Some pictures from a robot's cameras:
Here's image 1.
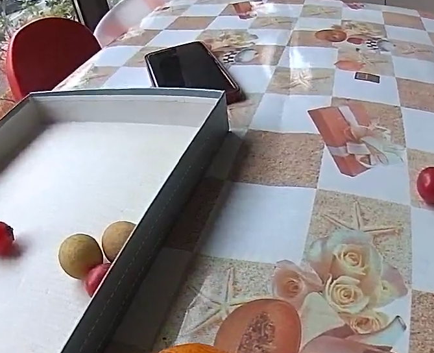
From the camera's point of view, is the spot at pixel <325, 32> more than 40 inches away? nope
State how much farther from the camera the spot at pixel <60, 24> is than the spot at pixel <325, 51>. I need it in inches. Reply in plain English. Relative to the spot at pixel <325, 51>, the spot at pixel <60, 24> is further back by 21.9 inches.
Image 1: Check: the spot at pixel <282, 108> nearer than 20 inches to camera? yep
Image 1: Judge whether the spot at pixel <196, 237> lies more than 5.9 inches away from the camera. yep
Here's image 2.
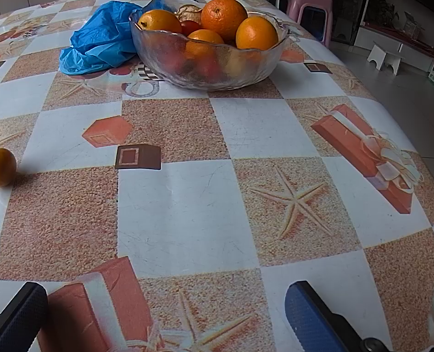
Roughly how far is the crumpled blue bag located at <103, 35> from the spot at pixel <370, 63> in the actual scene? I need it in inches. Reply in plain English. A string stretched from the crumpled blue bag located at <103, 35> to the spot at pixel <370, 63> would measure 92.2 inches.
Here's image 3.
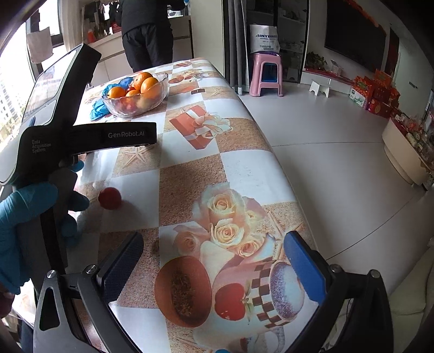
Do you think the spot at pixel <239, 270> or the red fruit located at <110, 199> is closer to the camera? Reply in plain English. Checking the spot at pixel <239, 270> against the red fruit located at <110, 199>, the one with less depth is the spot at pixel <239, 270>.
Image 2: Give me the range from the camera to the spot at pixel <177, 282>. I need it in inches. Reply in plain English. The distance between the lens and the spot at pixel <177, 282> is 4.4 inches.
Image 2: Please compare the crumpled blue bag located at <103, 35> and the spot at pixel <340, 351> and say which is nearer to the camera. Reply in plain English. Comparing how far the crumpled blue bag located at <103, 35> and the spot at pixel <340, 351> are from the camera, the nearer is the spot at pixel <340, 351>.
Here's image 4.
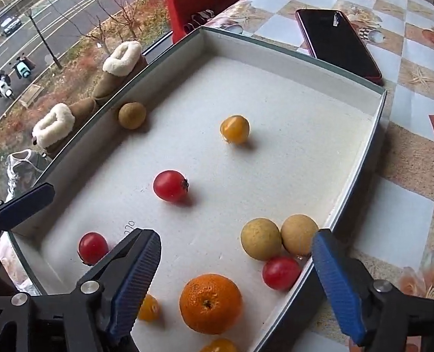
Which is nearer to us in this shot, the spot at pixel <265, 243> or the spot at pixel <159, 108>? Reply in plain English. For the spot at pixel <265, 243> versus the spot at pixel <159, 108>, closer to the camera is the spot at pixel <265, 243>.
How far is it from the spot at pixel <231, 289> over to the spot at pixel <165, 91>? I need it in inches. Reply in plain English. The actual distance between the spot at pixel <231, 289> and the spot at pixel <165, 91> is close to 8.0 inches.
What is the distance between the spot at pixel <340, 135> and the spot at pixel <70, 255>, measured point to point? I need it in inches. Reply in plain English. Taking depth into account, the spot at pixel <340, 135> and the spot at pixel <70, 255> are 9.8 inches apart.
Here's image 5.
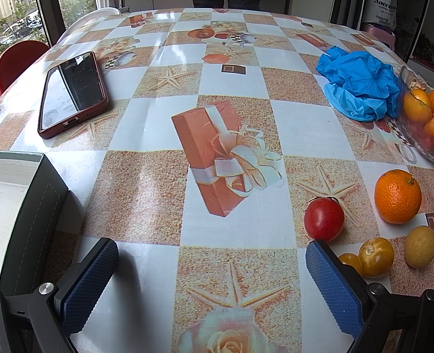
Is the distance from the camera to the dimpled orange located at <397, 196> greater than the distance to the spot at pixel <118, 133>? nope
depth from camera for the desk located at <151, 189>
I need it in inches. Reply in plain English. The scene depth at the desk located at <151, 189> is 5.2 inches.
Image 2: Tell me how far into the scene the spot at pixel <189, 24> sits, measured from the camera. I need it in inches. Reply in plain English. The distance from the camera to the spot at pixel <189, 24> comes out to 8.5 inches.
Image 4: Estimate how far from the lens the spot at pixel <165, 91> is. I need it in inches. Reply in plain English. Relative to the camera, the spot at pixel <165, 91> sits at a depth of 10.3 inches.
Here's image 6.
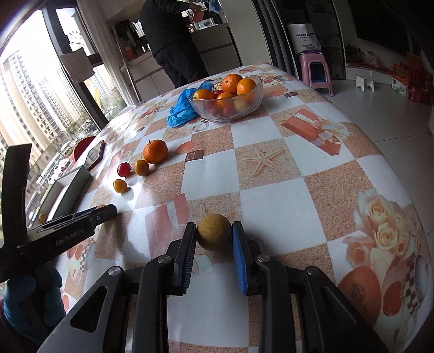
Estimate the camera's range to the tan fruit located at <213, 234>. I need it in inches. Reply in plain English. From where the picture was taken, the tan fruit located at <213, 234> is about 4.1 inches away.
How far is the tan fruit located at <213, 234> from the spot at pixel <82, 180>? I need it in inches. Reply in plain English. The tan fruit located at <213, 234> and the spot at pixel <82, 180> sit about 13.8 inches from each other.
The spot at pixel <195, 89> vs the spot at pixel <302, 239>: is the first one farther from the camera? yep
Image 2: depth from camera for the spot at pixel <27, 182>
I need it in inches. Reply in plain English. The distance between the lens and the spot at pixel <27, 182> is 5.2 inches.
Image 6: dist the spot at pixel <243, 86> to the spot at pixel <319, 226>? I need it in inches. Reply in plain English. The spot at pixel <319, 226> lies at a distance from the spot at pixel <243, 86> of about 8.2 inches.
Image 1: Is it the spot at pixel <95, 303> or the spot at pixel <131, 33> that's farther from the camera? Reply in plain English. Of the spot at pixel <95, 303> and the spot at pixel <131, 33>, the one sitting further away is the spot at pixel <131, 33>.
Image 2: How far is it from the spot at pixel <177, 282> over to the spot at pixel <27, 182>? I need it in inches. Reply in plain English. The estimated distance from the spot at pixel <27, 182> to the spot at pixel <177, 282> is 4.0 inches.
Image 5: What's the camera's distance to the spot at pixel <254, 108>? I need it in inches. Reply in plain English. The distance from the camera to the spot at pixel <254, 108> comes out to 7.1 inches.
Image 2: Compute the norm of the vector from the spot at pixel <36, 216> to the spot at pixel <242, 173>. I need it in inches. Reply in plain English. The spot at pixel <36, 216> and the spot at pixel <242, 173> sit about 4.4 inches from each other.
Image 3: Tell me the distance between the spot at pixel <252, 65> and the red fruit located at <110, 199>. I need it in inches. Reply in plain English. Going straight from the spot at pixel <252, 65> to the red fruit located at <110, 199> covers 66.4 inches.
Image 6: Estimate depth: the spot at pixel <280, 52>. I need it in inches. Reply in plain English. The distance from the camera to the spot at pixel <280, 52> comes out to 40.2 inches.
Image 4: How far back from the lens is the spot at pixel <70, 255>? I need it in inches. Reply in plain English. The distance from the camera to the spot at pixel <70, 255> is 7.4 inches.
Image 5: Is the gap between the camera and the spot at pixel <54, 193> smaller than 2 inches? nope
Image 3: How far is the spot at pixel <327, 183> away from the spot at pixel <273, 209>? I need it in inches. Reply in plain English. The distance from the spot at pixel <327, 183> to the spot at pixel <273, 209> is 36.9 inches.
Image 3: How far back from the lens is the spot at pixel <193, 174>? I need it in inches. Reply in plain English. Seen from the camera, the spot at pixel <193, 174> lies at a depth of 6.2 inches.
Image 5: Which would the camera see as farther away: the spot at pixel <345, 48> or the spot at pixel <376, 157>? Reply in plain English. In terms of distance to the camera, between the spot at pixel <345, 48> and the spot at pixel <376, 157> the larger belongs to the spot at pixel <345, 48>.
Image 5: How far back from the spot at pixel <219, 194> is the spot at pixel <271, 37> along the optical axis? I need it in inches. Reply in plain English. The camera's distance to the spot at pixel <271, 37> is greater than its distance to the spot at pixel <219, 194> by 6.5 inches.
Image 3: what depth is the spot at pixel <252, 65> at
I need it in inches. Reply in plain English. The distance between the lens and the spot at pixel <252, 65> is 49.6 inches.
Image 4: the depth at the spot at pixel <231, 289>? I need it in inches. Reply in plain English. Looking through the camera, the spot at pixel <231, 289> is about 5.5 inches away.
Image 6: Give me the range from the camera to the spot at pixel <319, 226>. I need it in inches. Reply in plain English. The camera is separated from the spot at pixel <319, 226> by 4.1 inches.
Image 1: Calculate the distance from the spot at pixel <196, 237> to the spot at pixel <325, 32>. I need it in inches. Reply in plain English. Between the spot at pixel <196, 237> and the spot at pixel <325, 32>, the distance is 14.9 inches.
